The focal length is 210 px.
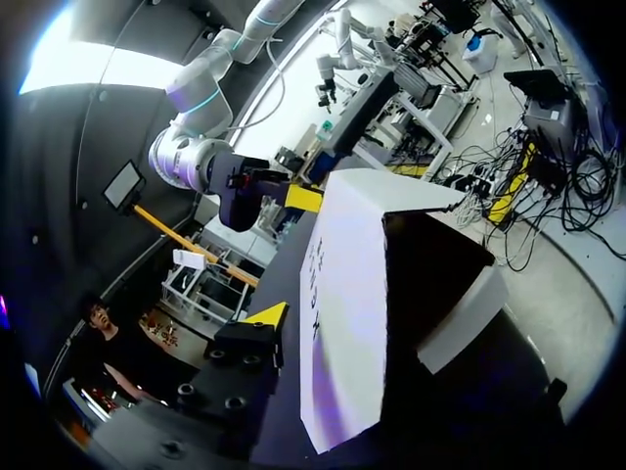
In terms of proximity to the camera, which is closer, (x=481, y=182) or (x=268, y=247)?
(x=481, y=182)

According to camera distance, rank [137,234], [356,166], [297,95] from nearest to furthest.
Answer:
[356,166] < [137,234] < [297,95]

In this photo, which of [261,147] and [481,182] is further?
[261,147]

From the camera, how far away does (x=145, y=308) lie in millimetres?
2464

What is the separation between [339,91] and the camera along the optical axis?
154.49 inches

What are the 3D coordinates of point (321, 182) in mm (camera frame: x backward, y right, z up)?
(-4543, 151, 1059)

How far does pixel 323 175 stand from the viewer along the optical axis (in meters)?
4.484

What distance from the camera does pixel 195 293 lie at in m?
2.855

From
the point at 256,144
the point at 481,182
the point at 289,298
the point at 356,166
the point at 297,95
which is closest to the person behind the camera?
the point at 289,298

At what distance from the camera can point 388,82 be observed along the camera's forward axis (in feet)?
3.366

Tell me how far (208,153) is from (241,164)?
0.087 metres

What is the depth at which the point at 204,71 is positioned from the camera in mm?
257

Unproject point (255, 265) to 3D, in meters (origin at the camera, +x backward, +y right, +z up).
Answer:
(-4.245, -1.253, -0.764)

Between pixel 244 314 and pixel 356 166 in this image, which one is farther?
pixel 244 314

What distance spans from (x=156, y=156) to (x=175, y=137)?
6.7 cm

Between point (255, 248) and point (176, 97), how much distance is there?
4.365 metres

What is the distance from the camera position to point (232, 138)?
4.387m

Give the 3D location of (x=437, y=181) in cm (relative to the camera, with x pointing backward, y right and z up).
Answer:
(-130.4, 90.8, 35.7)

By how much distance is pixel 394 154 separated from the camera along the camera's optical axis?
218.3cm

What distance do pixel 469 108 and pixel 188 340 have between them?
16.426 ft

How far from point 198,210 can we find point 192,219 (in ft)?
1.103

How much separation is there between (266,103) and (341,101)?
1.771 metres

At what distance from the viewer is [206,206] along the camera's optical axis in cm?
476.1
